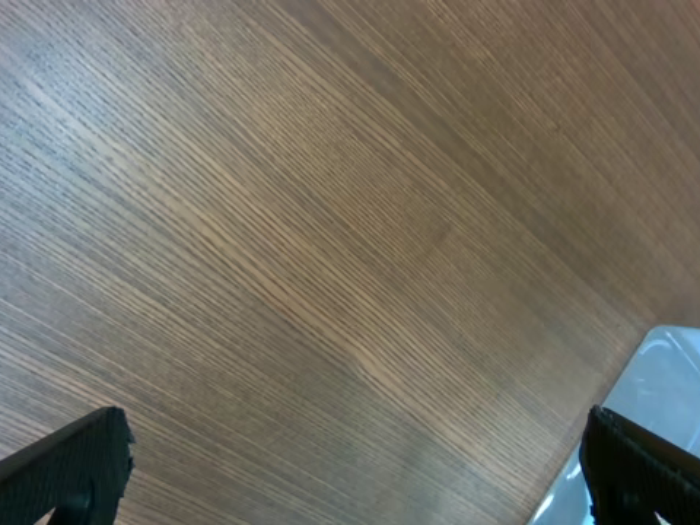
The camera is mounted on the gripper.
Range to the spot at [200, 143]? 22.4 centimetres
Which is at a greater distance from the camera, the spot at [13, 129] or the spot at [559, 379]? the spot at [559, 379]
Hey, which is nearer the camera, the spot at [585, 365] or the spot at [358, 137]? the spot at [358, 137]
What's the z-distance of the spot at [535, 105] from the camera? 29.3 centimetres
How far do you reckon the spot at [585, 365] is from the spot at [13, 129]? 34.5 centimetres
